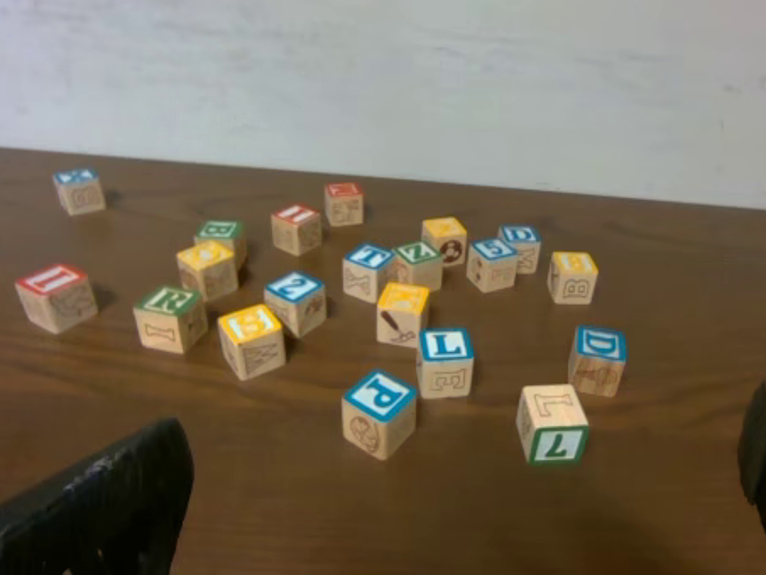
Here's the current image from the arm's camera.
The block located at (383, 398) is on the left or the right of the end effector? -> left
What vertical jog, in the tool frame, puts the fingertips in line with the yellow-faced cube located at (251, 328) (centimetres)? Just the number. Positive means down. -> 9.9
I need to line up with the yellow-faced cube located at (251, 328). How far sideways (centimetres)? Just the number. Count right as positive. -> -12.8
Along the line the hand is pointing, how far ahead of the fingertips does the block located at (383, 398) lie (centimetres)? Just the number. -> 16.0
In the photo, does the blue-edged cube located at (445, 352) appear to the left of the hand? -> Yes.
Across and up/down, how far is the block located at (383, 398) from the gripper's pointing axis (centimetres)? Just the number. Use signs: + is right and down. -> -4.2, 10.9
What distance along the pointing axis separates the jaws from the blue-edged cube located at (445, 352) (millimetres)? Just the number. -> 201
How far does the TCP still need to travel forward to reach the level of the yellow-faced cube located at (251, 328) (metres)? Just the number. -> 0.212
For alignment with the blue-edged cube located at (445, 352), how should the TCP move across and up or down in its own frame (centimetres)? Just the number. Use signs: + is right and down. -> -1.1, 10.8
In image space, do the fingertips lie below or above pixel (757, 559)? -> Above.
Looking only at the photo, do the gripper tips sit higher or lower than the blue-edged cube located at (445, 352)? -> Lower.
